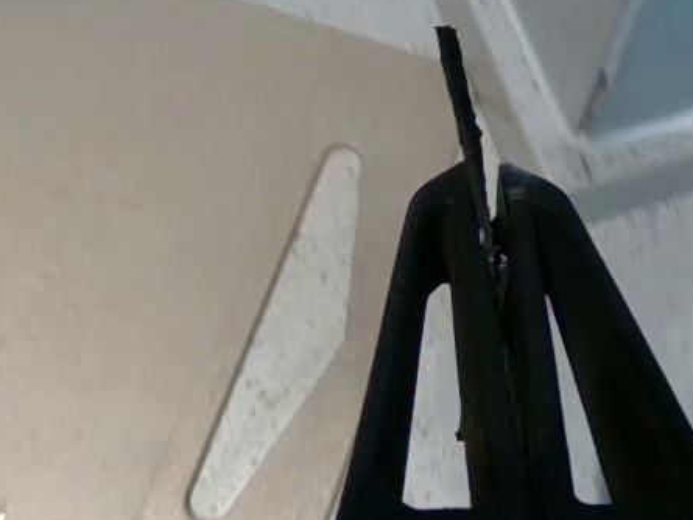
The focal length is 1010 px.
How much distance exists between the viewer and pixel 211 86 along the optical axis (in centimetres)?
39.9

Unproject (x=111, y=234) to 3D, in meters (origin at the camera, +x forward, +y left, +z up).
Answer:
(0.378, 0.087, 0.010)

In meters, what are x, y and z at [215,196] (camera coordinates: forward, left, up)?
(0.382, 0.049, 0.024)

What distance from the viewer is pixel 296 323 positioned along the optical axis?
0.364 meters

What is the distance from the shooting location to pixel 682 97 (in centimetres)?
33.2

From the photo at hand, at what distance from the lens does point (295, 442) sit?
0.351 metres

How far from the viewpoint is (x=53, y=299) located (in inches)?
14.54

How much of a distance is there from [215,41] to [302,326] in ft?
0.411

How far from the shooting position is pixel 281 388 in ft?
1.171

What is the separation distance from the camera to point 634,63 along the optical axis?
295 millimetres

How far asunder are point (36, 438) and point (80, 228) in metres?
0.078

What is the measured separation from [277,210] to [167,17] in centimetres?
9.8

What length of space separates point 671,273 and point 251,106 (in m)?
0.175

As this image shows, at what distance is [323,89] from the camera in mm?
397

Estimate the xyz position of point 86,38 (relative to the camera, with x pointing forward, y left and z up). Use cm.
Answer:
(40.6, 10.5, 9.0)

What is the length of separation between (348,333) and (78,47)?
0.161m

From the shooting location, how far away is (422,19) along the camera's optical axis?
0.409m

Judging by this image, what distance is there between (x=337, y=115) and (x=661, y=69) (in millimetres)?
134
